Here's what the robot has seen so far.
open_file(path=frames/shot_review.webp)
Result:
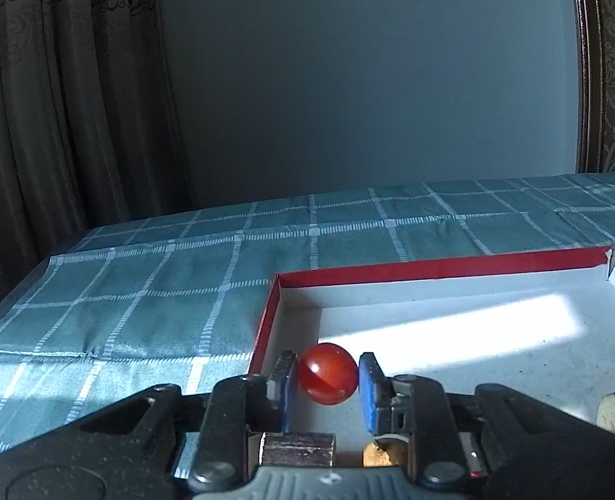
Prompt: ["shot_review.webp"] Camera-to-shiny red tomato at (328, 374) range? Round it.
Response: 0.13 m

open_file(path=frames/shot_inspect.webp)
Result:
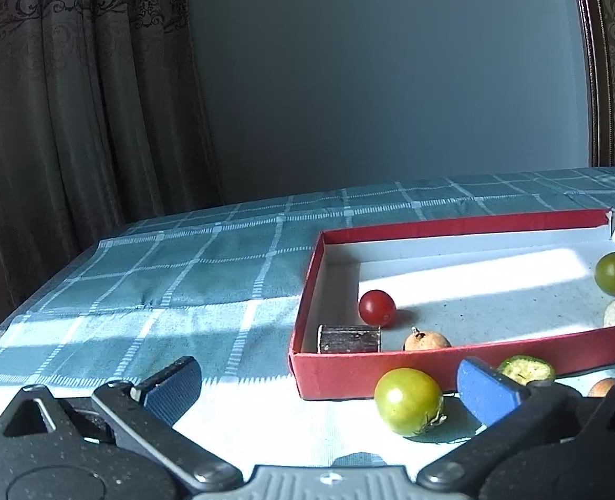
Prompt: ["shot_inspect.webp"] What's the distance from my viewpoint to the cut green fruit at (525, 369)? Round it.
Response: 0.17 m

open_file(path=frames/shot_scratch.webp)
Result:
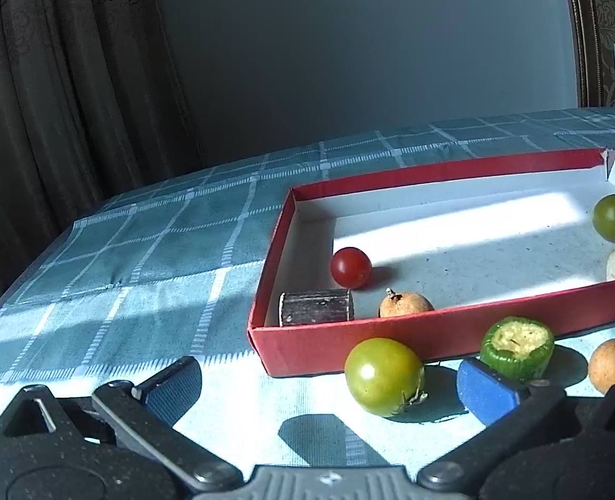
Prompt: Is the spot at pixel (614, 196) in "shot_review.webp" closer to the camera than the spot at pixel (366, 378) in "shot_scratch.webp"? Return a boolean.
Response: false

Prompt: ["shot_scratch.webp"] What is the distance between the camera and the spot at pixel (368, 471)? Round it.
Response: 0.06 m

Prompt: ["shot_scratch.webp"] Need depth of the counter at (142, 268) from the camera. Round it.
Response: 0.34 m

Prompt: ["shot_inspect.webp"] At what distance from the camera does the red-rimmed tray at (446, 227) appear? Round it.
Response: 0.35 m

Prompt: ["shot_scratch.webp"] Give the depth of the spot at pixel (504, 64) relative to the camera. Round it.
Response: 0.92 m

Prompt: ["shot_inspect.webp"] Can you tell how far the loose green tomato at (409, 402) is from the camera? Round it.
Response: 0.16 m

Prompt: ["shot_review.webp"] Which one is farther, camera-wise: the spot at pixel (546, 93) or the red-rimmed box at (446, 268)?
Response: the spot at pixel (546, 93)

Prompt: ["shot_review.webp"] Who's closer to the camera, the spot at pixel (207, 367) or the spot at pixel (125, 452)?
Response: the spot at pixel (125, 452)

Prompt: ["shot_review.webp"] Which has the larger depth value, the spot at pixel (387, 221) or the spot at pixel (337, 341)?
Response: the spot at pixel (387, 221)

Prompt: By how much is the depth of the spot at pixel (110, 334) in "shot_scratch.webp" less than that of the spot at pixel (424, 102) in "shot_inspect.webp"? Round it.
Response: 0.81 m

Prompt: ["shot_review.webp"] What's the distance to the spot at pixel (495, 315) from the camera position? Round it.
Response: 0.28 m

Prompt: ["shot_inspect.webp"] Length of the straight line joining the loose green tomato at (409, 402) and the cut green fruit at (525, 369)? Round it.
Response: 0.06 m

